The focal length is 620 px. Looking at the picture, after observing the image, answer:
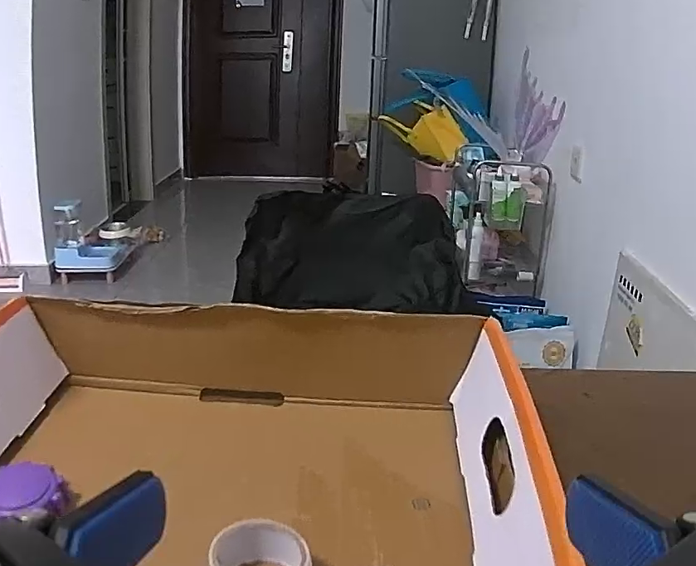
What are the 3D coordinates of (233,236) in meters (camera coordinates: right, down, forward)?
(-0.605, -0.251, 3.234)

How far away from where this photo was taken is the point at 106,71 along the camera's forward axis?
10.322ft

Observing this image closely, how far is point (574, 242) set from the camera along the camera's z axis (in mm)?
1654

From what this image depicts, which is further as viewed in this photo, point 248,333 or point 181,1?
point 181,1

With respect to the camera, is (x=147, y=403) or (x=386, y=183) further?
(x=386, y=183)

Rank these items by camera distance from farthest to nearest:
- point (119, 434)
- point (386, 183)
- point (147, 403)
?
1. point (386, 183)
2. point (147, 403)
3. point (119, 434)

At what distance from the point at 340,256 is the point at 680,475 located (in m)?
1.121

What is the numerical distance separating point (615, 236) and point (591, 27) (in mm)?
612

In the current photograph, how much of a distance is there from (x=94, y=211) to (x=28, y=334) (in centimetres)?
295.5

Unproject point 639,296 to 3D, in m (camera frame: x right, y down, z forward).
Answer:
(0.610, 0.021, 1.199)

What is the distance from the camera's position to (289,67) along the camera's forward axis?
431.1 cm

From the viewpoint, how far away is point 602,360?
136.9cm

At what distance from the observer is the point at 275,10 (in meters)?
4.163

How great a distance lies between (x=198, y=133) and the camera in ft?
14.641

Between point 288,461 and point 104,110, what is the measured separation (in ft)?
10.705

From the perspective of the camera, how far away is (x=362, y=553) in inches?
11.21

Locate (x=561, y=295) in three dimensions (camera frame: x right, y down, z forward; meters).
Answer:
(0.623, 0.032, 1.738)

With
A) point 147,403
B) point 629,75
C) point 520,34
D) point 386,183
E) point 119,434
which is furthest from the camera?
point 386,183

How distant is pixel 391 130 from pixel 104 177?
5.271ft

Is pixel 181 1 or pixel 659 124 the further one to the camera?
pixel 181 1

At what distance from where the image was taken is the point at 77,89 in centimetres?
275.0

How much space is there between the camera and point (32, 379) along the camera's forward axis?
1.238 ft

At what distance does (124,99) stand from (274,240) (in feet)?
8.690
